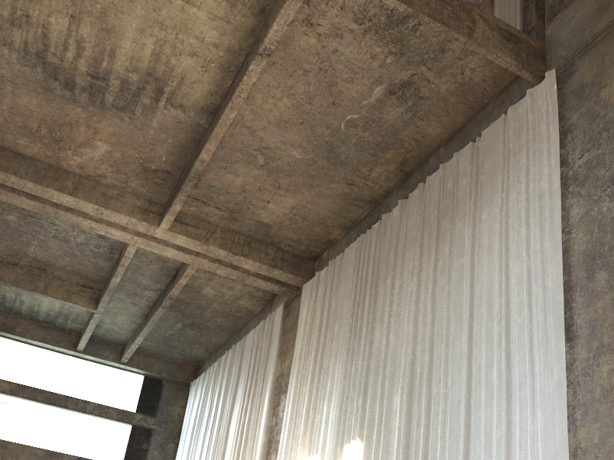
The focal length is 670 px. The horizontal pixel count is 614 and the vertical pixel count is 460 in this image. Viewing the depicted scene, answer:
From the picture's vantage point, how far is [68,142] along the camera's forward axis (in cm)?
1315

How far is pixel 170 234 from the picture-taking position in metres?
14.5

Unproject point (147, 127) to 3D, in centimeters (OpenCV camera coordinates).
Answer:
(-287, -181, 1247)

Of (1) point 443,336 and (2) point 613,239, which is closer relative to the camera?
(2) point 613,239

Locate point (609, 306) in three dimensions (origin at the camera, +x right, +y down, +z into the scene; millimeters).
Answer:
(3145, 797, 6948)

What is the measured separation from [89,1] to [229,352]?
1120cm

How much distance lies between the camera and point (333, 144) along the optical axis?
12.2 meters

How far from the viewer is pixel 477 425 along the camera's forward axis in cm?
788

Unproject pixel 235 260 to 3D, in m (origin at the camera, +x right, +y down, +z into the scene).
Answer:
(-1.60, 0.70, 15.02)

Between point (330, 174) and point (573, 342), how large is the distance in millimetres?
6584

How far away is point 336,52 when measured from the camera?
10.4 m

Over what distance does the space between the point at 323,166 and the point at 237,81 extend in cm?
264

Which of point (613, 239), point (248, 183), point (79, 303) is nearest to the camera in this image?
point (613, 239)

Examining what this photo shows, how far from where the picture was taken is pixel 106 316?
20033mm

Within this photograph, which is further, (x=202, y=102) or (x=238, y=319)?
(x=238, y=319)

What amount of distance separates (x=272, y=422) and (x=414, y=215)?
6021mm

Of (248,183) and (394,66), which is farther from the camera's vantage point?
(248,183)

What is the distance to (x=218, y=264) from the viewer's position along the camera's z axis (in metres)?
15.3

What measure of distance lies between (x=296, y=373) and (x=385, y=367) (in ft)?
12.2

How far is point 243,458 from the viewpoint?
589 inches

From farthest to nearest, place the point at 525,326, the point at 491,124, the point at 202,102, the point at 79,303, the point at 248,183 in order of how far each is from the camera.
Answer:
the point at 79,303 → the point at 248,183 → the point at 202,102 → the point at 491,124 → the point at 525,326

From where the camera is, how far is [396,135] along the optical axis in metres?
11.8

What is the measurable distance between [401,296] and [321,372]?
2.77 m
